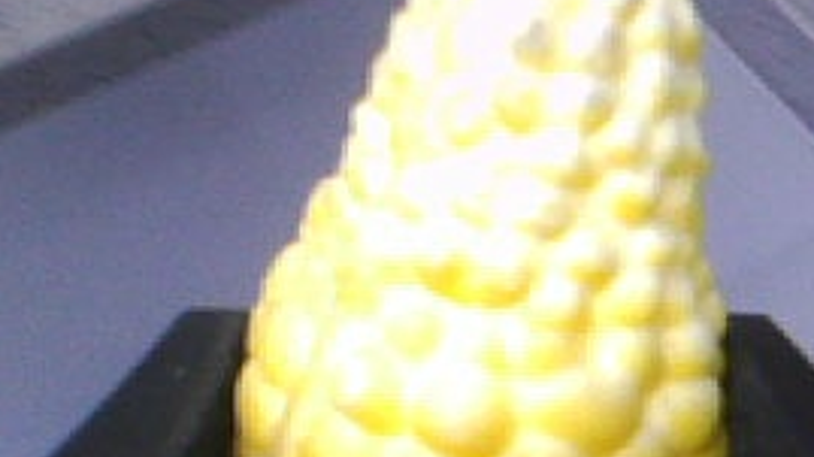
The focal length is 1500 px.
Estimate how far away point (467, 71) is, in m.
0.101
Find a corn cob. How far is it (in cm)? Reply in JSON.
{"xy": [485, 401], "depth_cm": 9.5}
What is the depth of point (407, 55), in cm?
10.5
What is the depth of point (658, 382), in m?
0.099
